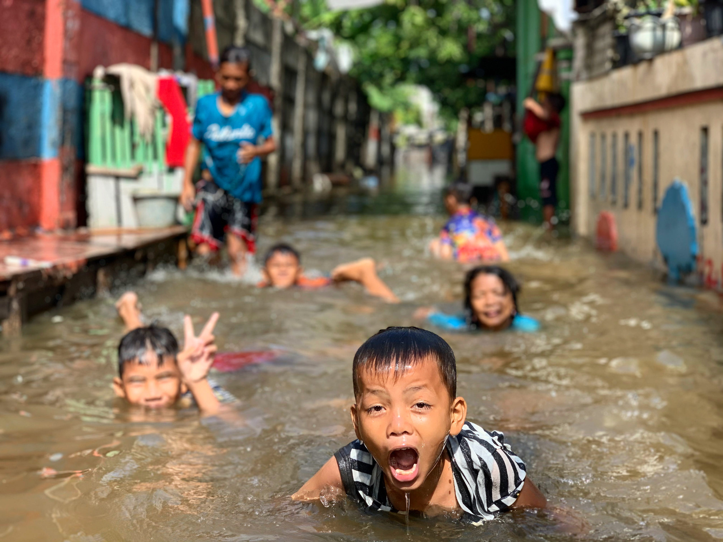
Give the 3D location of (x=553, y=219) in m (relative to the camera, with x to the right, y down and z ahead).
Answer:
(2.47, -0.66, 11.90)

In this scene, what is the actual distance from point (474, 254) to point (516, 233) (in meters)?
3.18

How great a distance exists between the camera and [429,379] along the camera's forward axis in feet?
8.70

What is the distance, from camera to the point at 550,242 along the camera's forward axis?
35.2 ft

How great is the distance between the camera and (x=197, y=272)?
8406 mm

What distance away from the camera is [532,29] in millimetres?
16750

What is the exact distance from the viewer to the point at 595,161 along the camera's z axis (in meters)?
10.9

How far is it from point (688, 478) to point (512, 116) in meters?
17.8

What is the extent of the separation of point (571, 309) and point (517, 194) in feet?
33.1

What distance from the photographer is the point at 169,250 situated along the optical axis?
8.52 m

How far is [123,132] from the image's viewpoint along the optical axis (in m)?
8.73

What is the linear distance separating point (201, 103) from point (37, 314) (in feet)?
8.07

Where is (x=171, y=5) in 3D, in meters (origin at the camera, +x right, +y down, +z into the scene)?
(-2.26, -3.15, 11.00)

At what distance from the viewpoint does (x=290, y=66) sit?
2020 cm

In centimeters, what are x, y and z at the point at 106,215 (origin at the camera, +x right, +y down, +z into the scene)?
(-237, -52, 863)

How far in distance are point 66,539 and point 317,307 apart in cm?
399

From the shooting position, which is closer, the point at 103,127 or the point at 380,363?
the point at 380,363

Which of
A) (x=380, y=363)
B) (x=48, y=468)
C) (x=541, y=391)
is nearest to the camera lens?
(x=380, y=363)

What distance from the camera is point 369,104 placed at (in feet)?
128

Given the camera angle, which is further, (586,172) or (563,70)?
(563,70)

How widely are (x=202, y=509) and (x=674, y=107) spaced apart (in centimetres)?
598

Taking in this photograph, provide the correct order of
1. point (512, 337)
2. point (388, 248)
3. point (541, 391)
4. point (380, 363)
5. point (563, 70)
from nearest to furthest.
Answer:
point (380, 363)
point (541, 391)
point (512, 337)
point (388, 248)
point (563, 70)

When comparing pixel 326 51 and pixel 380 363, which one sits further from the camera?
pixel 326 51
